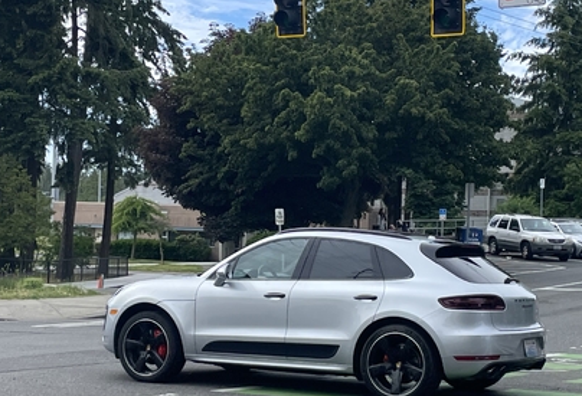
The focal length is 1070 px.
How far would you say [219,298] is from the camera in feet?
35.9

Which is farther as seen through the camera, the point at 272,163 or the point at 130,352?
the point at 272,163

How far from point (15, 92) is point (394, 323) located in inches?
1528

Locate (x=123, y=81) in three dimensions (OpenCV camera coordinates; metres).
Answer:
(-7.55, -5.24, 48.52)

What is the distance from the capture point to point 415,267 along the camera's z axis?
10.1 m

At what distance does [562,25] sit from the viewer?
63888mm

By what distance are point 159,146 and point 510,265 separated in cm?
1819

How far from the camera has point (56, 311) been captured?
23.7 metres

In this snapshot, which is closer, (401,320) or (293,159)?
(401,320)

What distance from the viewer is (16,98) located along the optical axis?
46135 mm

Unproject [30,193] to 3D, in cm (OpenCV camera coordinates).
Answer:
(-1029, -17, 4249)

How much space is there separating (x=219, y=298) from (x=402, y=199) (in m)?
32.3

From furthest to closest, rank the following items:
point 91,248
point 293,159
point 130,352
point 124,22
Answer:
1. point 91,248
2. point 124,22
3. point 293,159
4. point 130,352

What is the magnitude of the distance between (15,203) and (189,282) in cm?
3258

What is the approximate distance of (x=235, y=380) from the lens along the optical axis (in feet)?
38.2

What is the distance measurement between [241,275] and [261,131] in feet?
102

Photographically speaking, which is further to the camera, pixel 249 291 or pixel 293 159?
pixel 293 159

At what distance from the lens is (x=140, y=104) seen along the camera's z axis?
50.5m

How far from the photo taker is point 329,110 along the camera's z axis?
38377mm

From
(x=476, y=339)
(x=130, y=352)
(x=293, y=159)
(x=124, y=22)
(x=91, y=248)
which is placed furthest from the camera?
(x=91, y=248)

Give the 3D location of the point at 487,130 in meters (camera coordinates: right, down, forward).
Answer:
(7.99, -2.75, 43.70)

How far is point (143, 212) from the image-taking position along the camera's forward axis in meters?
70.8

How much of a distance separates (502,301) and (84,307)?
1612 centimetres
